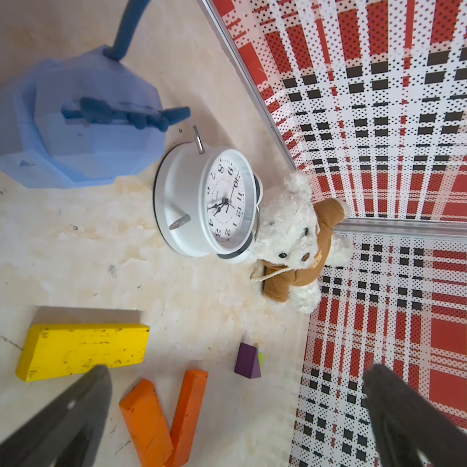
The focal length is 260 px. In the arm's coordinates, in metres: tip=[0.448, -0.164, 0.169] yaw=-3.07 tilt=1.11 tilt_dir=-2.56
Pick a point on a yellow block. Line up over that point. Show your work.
Yellow block: at (63, 349)
Going straight down, the gripper lands at: (34, 313)
Offset right in the image ≈ 0.010 m
Offset up in the image ≈ -0.024 m
Image right, in the arm's axes = (cos(yaw), sin(yaw)) = (cos(-3.07), sin(-3.07)) = (-0.997, -0.072)
Image up, in the arm's axes = (-sin(yaw), cos(yaw)) = (0.072, -0.997)
Move = offset right × image right + offset up × image up = 0.010 × (-0.997, -0.072) + (-0.024) × (0.072, -0.997) = (-0.012, 0.023) m
Target = tip + move = (0.448, -0.164) + (-0.012, 0.023) = (0.436, -0.141) m
Length of the move = √((-0.012)² + 0.023²) = 0.026 m
Lined up before the move (within 0.02 m)? 0.026 ≥ 0.02, so no
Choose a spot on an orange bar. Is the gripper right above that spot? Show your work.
Orange bar: at (144, 417)
Going straight down, the gripper lands at: (34, 313)
Offset right in the image ≈ 0.080 m
Offset up in the image ≈ -0.110 m
Image right, in the arm's axes = (cos(yaw), sin(yaw)) = (cos(-3.07), sin(-3.07)) = (-0.997, -0.072)
Image up, in the arm's axes = (-sin(yaw), cos(yaw)) = (0.072, -0.997)
Move = offset right × image right + offset up × image up = 0.080 × (-0.997, -0.072) + (-0.110) × (0.072, -0.997) = (-0.088, 0.104) m
Target = tip + move = (0.448, -0.164) + (-0.088, 0.104) = (0.360, -0.060) m
Length of the move = √((-0.088)² + 0.104²) = 0.136 m
Lined up (within 0.02 m)? 0.136 ≥ 0.02, so no
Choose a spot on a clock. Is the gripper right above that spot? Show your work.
Clock: at (208, 187)
Going straight down, the gripper lands at: (34, 313)
Offset right in the image ≈ 0.121 m
Offset up in the image ≈ 0.087 m
Image right, in the arm's axes = (cos(yaw), sin(yaw)) = (cos(-3.07), sin(-3.07)) = (-0.997, -0.072)
Image up, in the arm's axes = (-sin(yaw), cos(yaw)) = (0.072, -0.997)
Move = offset right × image right + offset up × image up = 0.121 × (-0.997, -0.072) + 0.087 × (0.072, -0.997) = (-0.114, -0.095) m
Target = tip + move = (0.448, -0.164) + (-0.114, -0.095) = (0.334, -0.259) m
Length of the move = √((-0.114)² + (-0.095)²) = 0.148 m
Lined up (within 0.02 m)? 0.148 ≥ 0.02, so no
